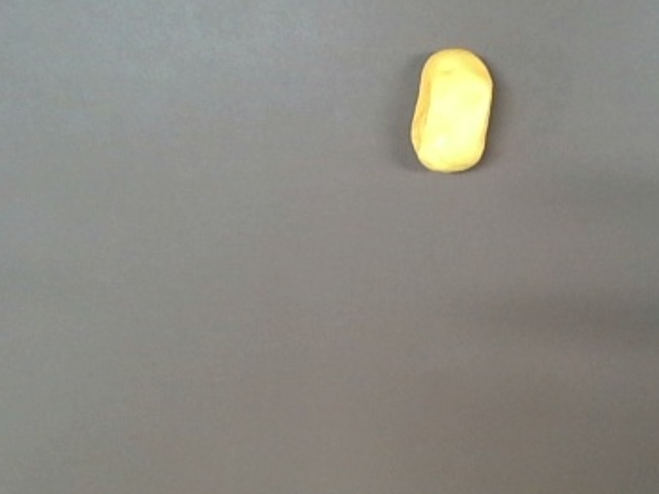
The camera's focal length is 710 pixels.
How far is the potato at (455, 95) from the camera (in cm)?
52.7
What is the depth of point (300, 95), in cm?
57.2
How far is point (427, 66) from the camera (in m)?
0.540
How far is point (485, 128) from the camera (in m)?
0.536
